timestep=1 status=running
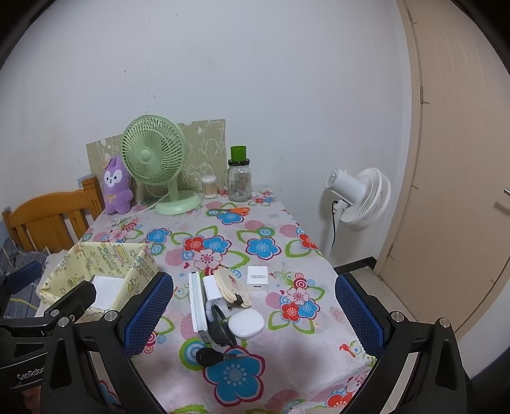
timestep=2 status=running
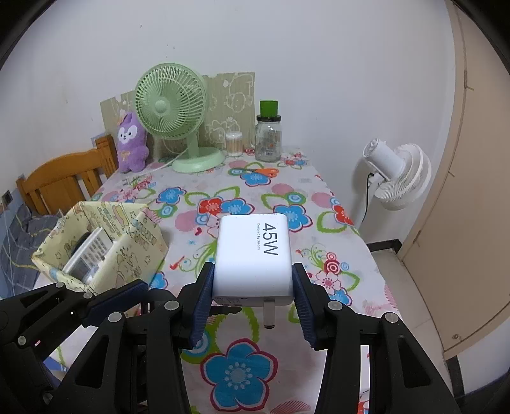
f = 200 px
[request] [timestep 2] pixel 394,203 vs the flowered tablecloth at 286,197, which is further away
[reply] I'd go with pixel 394,203.
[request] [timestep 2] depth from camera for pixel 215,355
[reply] Somewhere near 184 millimetres.
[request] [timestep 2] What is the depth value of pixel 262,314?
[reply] That's 227 millimetres.
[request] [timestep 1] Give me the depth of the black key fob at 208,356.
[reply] It's 220 millimetres away.
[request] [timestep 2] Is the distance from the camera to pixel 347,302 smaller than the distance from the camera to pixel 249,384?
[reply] Nope.
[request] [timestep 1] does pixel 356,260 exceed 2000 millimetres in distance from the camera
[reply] Nope.
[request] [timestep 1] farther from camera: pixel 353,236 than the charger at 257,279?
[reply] Yep.
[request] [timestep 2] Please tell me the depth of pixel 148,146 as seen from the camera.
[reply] About 634 millimetres from the camera.
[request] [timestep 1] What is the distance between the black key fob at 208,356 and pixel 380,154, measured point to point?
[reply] Somewhere around 1128 millimetres.
